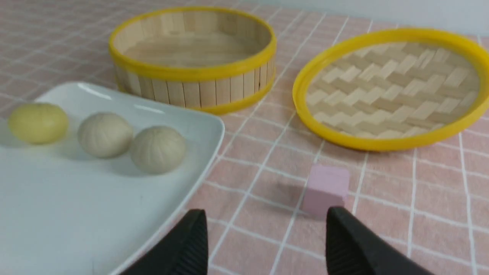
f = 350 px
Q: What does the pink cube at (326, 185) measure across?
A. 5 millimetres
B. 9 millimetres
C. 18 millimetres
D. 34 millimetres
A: D.
